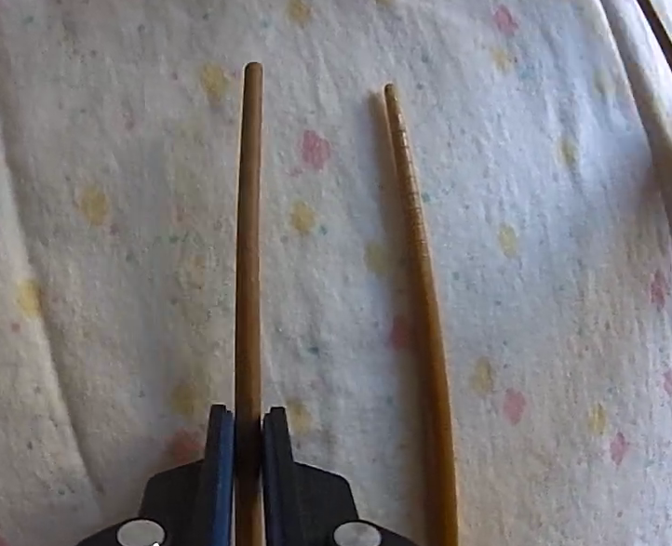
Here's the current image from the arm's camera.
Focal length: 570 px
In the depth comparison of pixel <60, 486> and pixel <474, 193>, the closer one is pixel <60, 486>.
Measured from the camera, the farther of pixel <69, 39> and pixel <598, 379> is pixel <598, 379>.
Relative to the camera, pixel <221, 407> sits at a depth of 12.1 centimetres.
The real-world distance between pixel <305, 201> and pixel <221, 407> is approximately 5.1 centimetres.
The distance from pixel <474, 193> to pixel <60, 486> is 12.7 centimetres.
